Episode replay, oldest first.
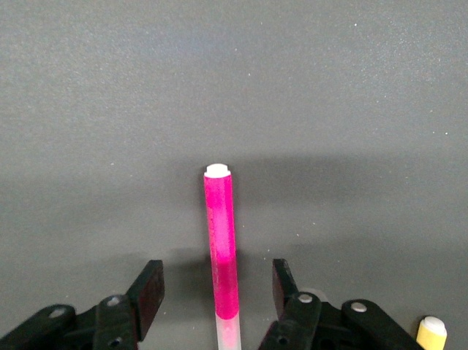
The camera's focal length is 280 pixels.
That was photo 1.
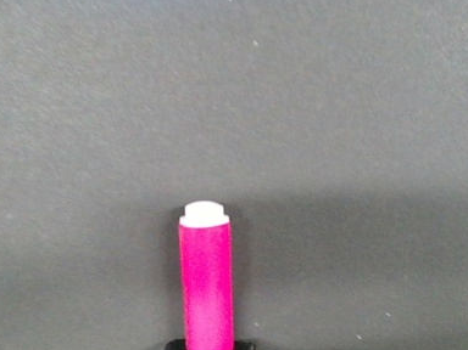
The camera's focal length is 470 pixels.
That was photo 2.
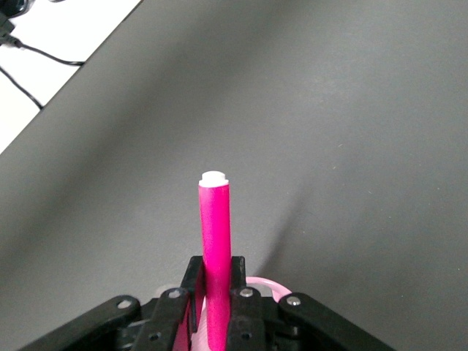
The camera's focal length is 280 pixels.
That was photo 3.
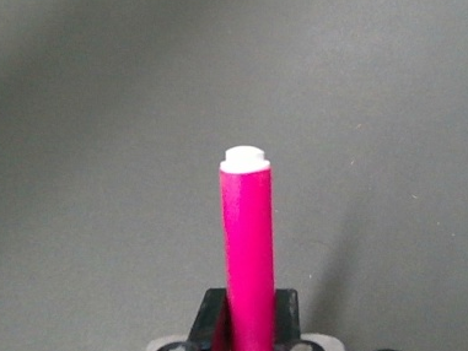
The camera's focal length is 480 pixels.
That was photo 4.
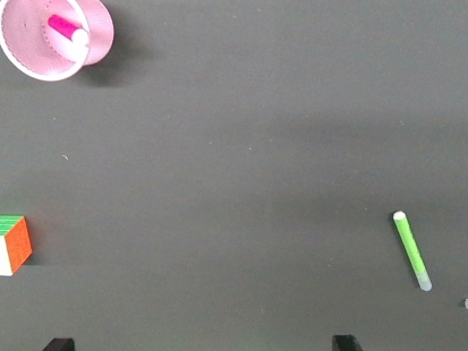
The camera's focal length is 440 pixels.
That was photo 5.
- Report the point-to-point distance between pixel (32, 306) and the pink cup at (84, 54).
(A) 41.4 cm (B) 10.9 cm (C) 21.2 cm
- A
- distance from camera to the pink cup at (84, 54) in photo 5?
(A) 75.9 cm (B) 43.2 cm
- B
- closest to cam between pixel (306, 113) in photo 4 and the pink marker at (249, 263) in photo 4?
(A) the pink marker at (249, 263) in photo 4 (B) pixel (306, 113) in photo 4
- A
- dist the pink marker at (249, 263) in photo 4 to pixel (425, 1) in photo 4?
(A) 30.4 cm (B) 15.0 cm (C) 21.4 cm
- A
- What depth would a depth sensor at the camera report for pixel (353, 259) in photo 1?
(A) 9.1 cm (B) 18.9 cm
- B
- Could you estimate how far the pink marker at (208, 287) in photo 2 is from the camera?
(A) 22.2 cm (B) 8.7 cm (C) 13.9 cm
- C
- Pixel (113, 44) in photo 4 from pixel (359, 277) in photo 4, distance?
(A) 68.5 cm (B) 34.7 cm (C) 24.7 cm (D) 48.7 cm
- C
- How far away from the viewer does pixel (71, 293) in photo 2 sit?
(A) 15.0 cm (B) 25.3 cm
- A
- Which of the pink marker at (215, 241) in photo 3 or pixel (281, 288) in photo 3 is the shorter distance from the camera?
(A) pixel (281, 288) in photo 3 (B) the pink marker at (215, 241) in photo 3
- B
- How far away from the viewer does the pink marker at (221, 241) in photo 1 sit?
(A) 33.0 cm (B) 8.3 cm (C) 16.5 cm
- C
